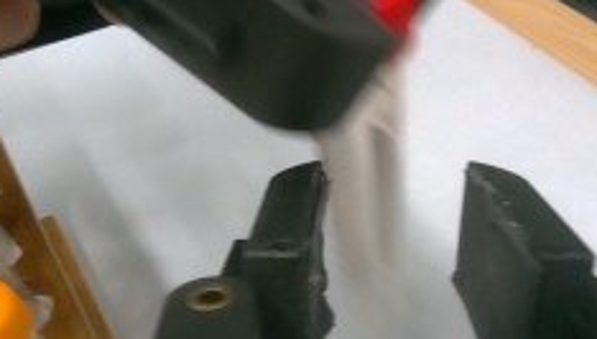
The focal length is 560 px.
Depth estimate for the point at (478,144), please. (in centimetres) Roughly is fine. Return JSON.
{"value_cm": 34}
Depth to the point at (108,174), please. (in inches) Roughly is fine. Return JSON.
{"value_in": 13}
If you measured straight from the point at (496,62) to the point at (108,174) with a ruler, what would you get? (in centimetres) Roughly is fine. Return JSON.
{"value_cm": 28}
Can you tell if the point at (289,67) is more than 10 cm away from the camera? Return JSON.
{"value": false}
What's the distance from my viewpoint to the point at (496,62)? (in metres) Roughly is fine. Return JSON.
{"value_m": 0.40}
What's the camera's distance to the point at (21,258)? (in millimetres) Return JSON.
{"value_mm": 195}
